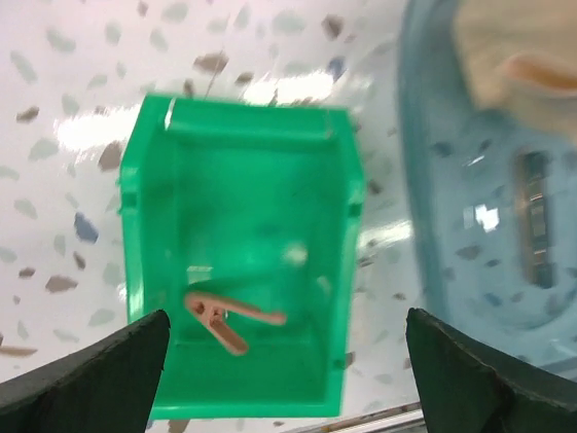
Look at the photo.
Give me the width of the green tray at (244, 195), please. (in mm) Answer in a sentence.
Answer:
The estimated width of the green tray at (244, 195) is 118 mm.
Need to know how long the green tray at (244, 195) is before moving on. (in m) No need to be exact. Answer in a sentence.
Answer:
In the real world, the longest dimension of the green tray at (244, 195) is about 0.18 m.
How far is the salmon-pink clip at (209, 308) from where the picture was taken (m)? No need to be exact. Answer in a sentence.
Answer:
Relative to the camera, the salmon-pink clip at (209, 308) sits at a depth of 0.27 m.
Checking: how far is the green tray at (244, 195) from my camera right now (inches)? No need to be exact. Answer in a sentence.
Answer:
The distance between the lens and the green tray at (244, 195) is 11 in.
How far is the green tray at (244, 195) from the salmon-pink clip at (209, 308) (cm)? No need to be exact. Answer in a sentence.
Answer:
As the crow flies, the green tray at (244, 195) to the salmon-pink clip at (209, 308) is 8 cm.
